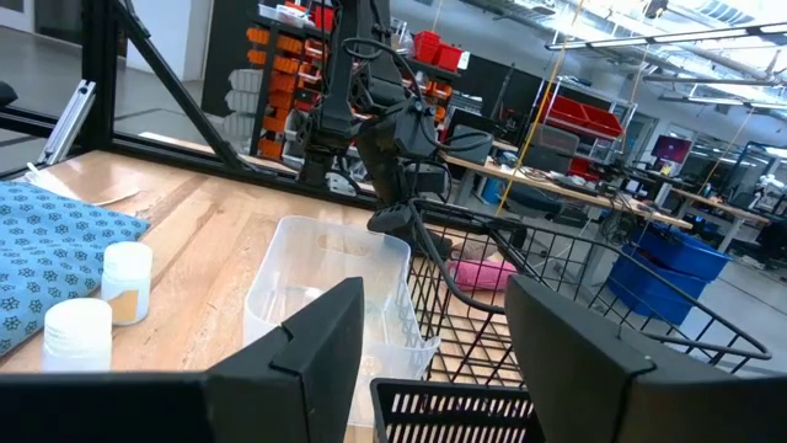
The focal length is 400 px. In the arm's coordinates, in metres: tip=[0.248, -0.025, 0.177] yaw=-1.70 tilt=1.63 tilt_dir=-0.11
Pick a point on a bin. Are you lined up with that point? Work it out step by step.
Bin: pixel (321, 252)
Where the gripper would land if it went straight down: below the image
Gap right in the image ≈ -0.059 m
Gap up in the image ≈ 0.320 m
Image right, in the arm's axes = (cos(yaw), sin(yaw)) = (cos(-1.70), sin(-1.70)) = (-0.129, -0.992)
Image up, in the arm's axes = (-sin(yaw), cos(yaw)) = (0.992, -0.129)
Move = gap right * image right + gap up * image up = -0.059 * (-0.129, -0.992) + 0.320 * (0.992, -0.129) = (0.325, 0.017) m
Target = tip + move = (0.248, -0.025) + (0.325, 0.017) = (0.573, -0.008) m
Distance to move = sqrt(0.325^2 + 0.017^2) = 0.325 m
Lined up (within 0.02 m)? 0.325 >= 0.02, so no
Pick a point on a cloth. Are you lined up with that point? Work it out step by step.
Cloth: pixel (58, 231)
Where the gripper would land if it went straight down: below the image
Gap right in the image ≈ -0.294 m
Gap up in the image ≈ 0.248 m
Image right, in the arm's axes = (cos(yaw), sin(yaw)) = (cos(-1.70), sin(-1.70)) = (-0.129, -0.992)
Image up, in the arm's axes = (-sin(yaw), cos(yaw)) = (0.992, -0.129)
Move = gap right * image right + gap up * image up = -0.294 * (-0.129, -0.992) + 0.248 * (0.992, -0.129) = (0.284, 0.260) m
Target = tip + move = (0.248, -0.025) + (0.284, 0.260) = (0.532, 0.235) m
Distance to move = sqrt(0.284^2 + 0.260^2) = 0.385 m
Lined up (within 0.02 m)? 0.385 >= 0.02, so no
